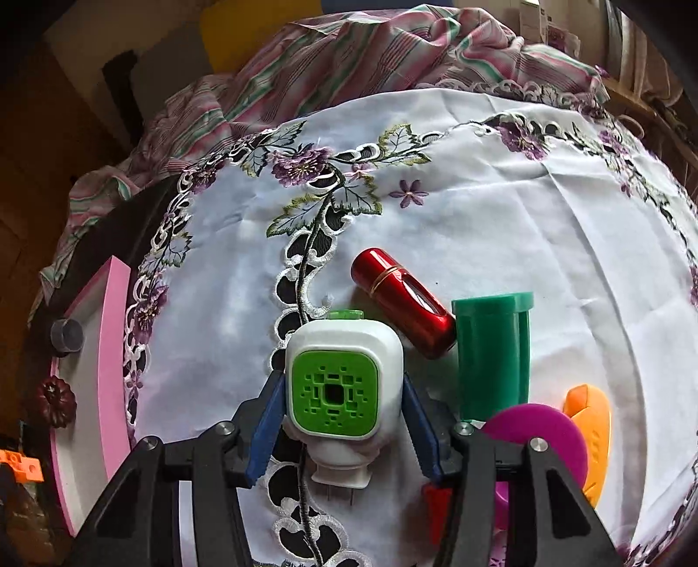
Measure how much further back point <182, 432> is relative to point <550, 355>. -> ~27 mm
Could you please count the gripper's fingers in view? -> There are two gripper fingers in view.
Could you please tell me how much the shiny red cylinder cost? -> Sorry, the photo can't show that.
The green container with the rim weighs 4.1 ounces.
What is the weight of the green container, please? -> The green container weighs 4.1 ounces.
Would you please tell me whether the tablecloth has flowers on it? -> Yes, it does.
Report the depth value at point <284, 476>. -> ~125 mm
